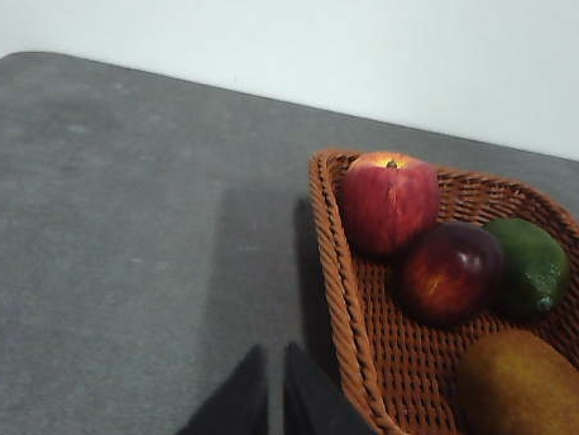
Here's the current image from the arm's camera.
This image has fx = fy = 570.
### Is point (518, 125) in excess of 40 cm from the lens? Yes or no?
Yes.

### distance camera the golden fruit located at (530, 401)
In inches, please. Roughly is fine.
10 in.

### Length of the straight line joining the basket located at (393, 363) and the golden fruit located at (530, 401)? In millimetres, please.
79 mm.

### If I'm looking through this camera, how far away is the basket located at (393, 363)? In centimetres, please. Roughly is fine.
32 cm.

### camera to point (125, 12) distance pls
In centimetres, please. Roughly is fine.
67 cm.

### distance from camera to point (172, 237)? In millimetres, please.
400 mm.

